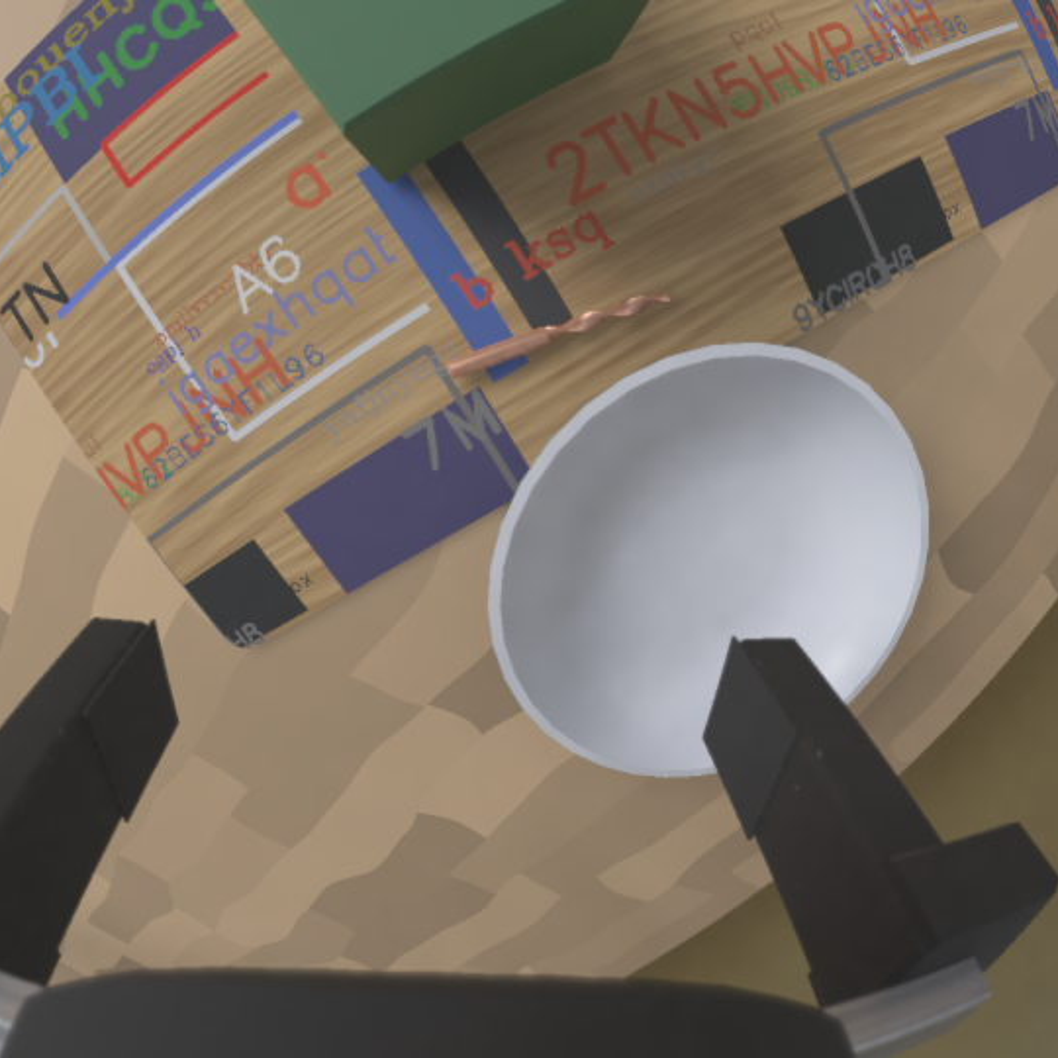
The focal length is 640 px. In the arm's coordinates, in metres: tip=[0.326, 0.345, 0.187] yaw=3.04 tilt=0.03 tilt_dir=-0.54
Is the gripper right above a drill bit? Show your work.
Drill bit: at (547, 336)
Going straight down, the gripper lands at: (456, 501)
Offset right in the picture ≈ 0.022 m
Offset up in the picture ≈ 0.048 m
Picture right, in the arm's axes = (cos(yaw), sin(yaw)) = (cos(3.04), sin(3.04)) = (-0.995, 0.101)
Picture up, in the arm's axes = (-sin(yaw), cos(yaw)) = (-0.101, -0.995)
Move = offset right * picture right + offset up * picture up = 0.022 * (-0.995, 0.101) + 0.048 * (-0.101, -0.995) = (-0.027, -0.046) m
Target = tip + move = (0.326, 0.345) + (-0.027, -0.046) = (0.299, 0.299) m
Distance to move = sqrt((-0.027)^2 + (-0.046)^2) = 0.053 m
Lined up (within 0.02 m)? 0.053 >= 0.02, so no
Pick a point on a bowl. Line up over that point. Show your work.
Bowl: at (704, 547)
Going straight down, the gripper lands at: (456, 501)
Offset right in the picture ≈ 0.073 m
Offset up in the picture ≈ -0.010 m
Picture right, in the arm's axes = (cos(yaw), sin(yaw)) = (cos(3.04), sin(3.04)) = (-0.995, 0.101)
Picture up, in the arm's axes = (-sin(yaw), cos(yaw)) = (-0.101, -0.995)
Move = offset right * picture right + offset up * picture up = 0.073 * (-0.995, 0.101) + (-0.010) * (-0.101, -0.995) = (-0.072, 0.017) m
Target = tip + move = (0.326, 0.345) + (-0.072, 0.017) = (0.254, 0.362) m
Distance to move = sqrt((-0.072)^2 + 0.017^2) = 0.074 m
Lined up before moving (within 0.02 m)? 0.074 >= 0.02, so no
